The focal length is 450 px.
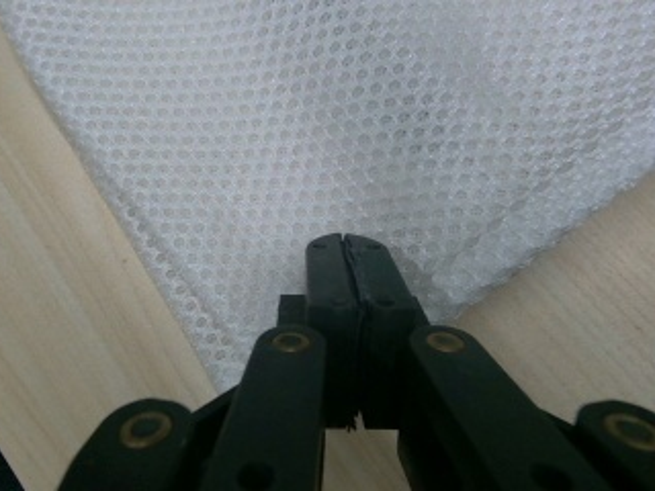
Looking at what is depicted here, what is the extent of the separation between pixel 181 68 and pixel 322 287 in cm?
8.3

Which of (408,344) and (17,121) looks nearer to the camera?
(408,344)

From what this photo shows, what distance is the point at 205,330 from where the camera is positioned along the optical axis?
11.5cm

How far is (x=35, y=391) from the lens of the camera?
118 millimetres

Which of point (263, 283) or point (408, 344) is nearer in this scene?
point (408, 344)

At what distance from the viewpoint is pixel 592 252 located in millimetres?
111

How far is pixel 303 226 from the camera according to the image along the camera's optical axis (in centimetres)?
11.7

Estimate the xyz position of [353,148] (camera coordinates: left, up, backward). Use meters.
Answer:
(-0.007, 0.026, -0.118)

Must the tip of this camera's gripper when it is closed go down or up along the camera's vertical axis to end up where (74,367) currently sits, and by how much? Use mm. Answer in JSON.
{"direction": "down", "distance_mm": 27}

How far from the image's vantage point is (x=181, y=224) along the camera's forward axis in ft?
0.39

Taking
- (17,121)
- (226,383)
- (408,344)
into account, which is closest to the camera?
(408,344)

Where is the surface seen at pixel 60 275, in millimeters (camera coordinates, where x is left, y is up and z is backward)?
(76, -8, -122)

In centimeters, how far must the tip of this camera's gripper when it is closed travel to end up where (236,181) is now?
3.7

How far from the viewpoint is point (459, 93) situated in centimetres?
11.5

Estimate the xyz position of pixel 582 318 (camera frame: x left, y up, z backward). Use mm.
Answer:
(-61, -17, -110)

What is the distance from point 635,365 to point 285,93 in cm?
11.0

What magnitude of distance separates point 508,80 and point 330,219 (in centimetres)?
5.7

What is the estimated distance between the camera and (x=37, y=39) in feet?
0.42

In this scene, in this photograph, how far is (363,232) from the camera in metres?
0.11

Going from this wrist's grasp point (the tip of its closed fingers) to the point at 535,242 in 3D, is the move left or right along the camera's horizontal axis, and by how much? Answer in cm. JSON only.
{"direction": "right", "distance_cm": 4.7}

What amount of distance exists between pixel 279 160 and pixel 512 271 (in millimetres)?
65

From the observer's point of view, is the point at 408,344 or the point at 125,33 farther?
the point at 125,33

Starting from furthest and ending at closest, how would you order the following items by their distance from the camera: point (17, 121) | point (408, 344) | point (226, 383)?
point (17, 121) → point (226, 383) → point (408, 344)

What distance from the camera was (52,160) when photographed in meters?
0.12

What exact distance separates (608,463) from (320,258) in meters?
0.06

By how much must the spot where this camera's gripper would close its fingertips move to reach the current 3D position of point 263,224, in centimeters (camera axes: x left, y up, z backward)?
(2.0, 1.2, -0.5)

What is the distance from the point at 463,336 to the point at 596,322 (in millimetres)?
58
